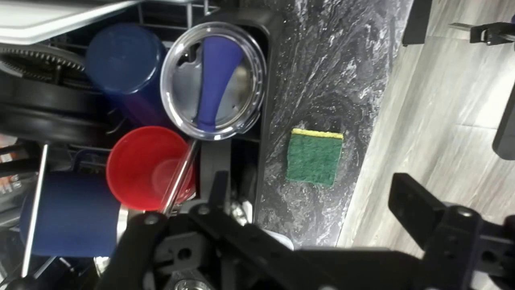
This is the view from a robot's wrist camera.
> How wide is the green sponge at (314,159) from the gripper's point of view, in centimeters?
7.3 centimeters
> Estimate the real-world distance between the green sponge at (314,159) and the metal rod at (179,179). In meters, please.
0.228 meters
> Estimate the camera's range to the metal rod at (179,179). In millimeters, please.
240 millimeters
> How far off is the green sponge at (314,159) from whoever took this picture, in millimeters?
416 millimeters
